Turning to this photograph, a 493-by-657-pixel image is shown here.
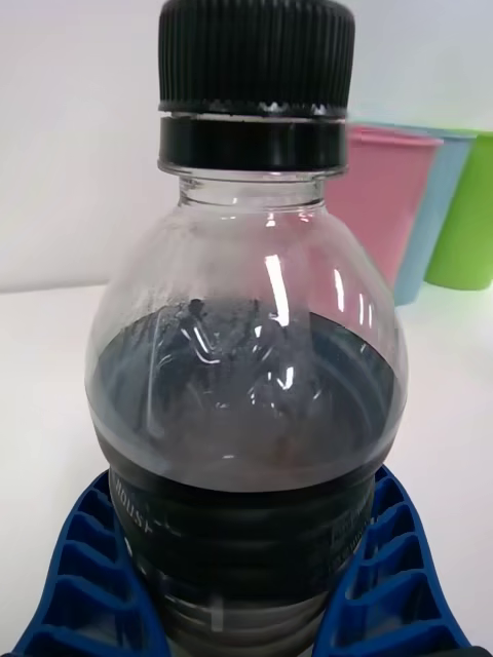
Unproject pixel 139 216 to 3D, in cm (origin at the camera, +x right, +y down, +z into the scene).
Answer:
(-13.9, -15.1, 53.1)

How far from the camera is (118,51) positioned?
0.437 m

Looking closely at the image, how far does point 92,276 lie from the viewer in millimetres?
546

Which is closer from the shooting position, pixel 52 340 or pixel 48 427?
pixel 48 427

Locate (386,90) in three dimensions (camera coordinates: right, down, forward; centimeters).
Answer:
(20.3, -34.4, 57.3)

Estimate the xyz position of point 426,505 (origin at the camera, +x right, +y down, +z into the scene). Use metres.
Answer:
(0.128, 0.124, 0.283)

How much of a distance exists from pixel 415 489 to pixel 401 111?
0.550m

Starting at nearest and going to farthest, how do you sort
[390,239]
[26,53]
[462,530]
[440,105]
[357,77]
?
[462,530] < [390,239] < [26,53] < [357,77] < [440,105]

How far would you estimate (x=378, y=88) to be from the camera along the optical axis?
1.865 ft

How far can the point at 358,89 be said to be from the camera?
0.559m

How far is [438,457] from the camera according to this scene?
32.3cm

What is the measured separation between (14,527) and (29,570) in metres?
0.032

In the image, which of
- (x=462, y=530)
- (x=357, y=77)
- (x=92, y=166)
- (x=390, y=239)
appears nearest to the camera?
(x=462, y=530)

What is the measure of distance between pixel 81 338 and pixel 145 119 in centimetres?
27.0

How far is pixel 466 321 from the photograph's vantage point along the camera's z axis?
54.1 cm

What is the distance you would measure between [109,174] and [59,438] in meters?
0.331

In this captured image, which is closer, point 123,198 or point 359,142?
point 359,142

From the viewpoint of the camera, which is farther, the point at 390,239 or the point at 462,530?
the point at 390,239

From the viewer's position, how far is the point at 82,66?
1.415 ft

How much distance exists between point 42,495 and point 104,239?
0.350 meters

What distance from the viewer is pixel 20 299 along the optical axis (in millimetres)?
503

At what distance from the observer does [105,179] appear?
0.494m

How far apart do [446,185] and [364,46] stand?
0.222 metres
